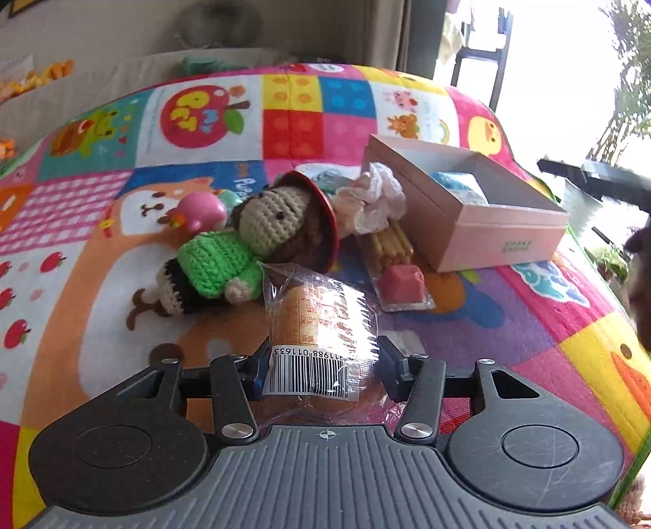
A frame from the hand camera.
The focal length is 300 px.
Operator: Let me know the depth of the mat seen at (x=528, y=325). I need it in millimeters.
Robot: 219 millimetres from the camera.
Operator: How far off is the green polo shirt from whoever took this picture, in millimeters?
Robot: I can't spot any green polo shirt.
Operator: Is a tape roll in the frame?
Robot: No
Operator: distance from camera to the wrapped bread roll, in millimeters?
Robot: It's about 128 millimetres away.
